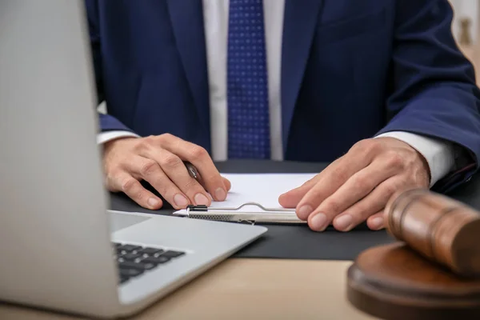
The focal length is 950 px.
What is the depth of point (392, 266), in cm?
80.2
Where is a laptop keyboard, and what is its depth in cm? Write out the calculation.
Location: (140, 259)
Edges: (117, 262), (184, 254)
Size in pixels = √((184 - 117)² + (262 - 254)²) = 67 px
Physical size ≈ 5.9 cm
Depth = focal length × physical size / size in pixels = 950 × 5.9 / 67 = 83.7 cm
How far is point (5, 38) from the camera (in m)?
0.741
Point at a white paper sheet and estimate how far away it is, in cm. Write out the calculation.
Location: (259, 189)
Edges: (212, 202), (316, 174)
Size in pixels = √((316 - 212)² + (202 - 174)²) = 108 px
Physical size ≈ 13.1 cm
Depth = focal length × physical size / size in pixels = 950 × 13.1 / 108 = 115.2 cm
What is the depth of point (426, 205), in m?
0.809
